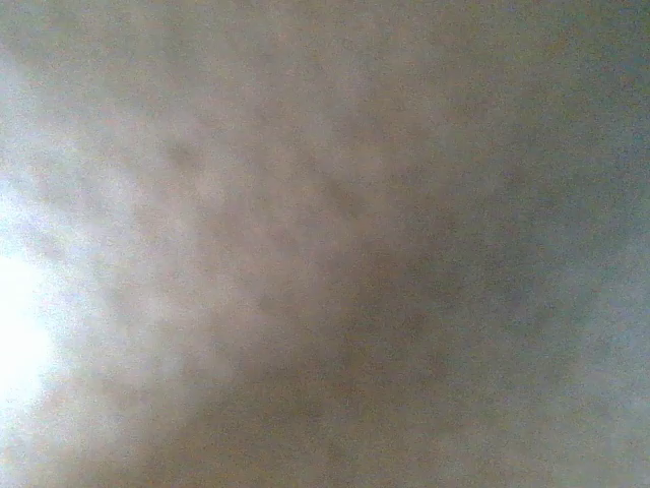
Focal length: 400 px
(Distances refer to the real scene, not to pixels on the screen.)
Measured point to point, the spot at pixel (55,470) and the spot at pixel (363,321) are 1 inch apart.
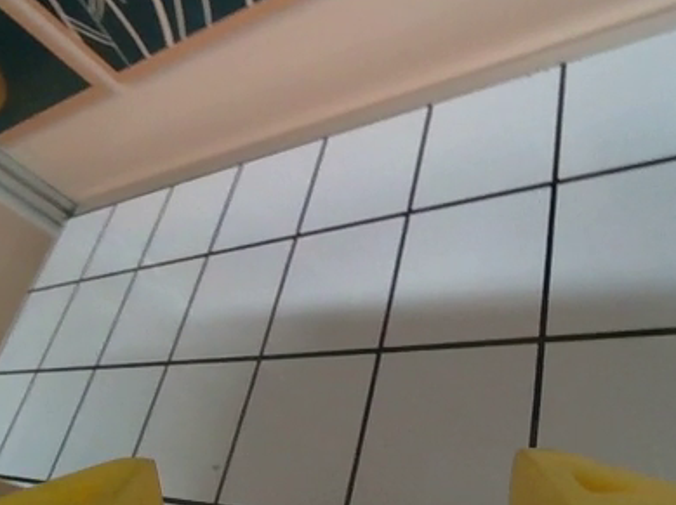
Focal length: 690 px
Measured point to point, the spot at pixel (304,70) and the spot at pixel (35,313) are 16 inches apart.
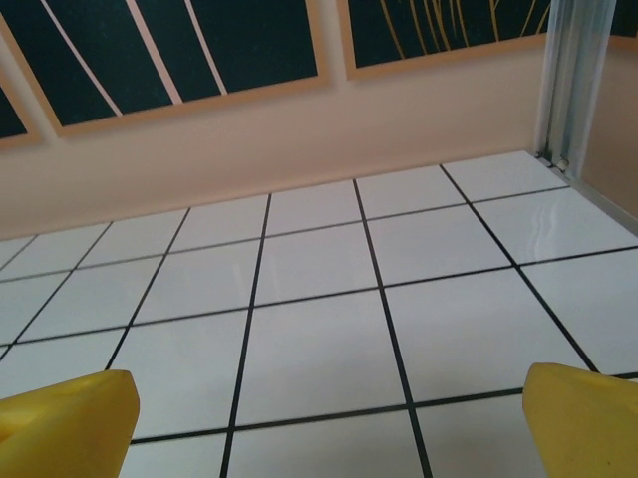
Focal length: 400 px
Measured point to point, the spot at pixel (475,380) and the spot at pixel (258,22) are 15 inches apart.
